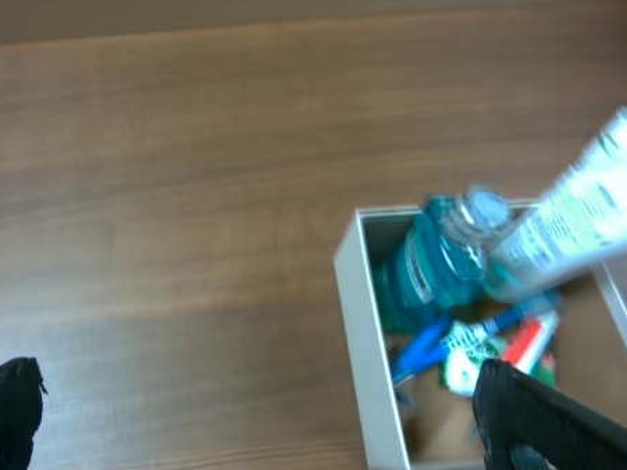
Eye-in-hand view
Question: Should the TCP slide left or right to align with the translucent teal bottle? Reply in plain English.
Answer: Horizontally, the translucent teal bottle is offset from the gripper to the right.

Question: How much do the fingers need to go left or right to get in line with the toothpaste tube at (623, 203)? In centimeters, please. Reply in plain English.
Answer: Centering the tool tip on the toothpaste tube at (623, 203) calls for a sideways translation of 22.3 centimetres right.

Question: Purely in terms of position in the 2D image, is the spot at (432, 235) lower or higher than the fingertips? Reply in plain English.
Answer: In the 2D image, the spot at (432, 235) appears higher than the fingertips.

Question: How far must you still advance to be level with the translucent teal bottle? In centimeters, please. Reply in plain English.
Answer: The remaining forward travel before the fingers are even with the translucent teal bottle is 21.0 centimetres.

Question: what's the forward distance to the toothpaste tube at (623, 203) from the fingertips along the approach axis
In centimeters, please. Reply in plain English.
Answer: Looking down the gripper's axis, the fingertips are behind the toothpaste tube at (623, 203) by 18.1 centimetres.

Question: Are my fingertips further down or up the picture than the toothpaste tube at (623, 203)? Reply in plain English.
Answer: The fingertips are further down in the picture.

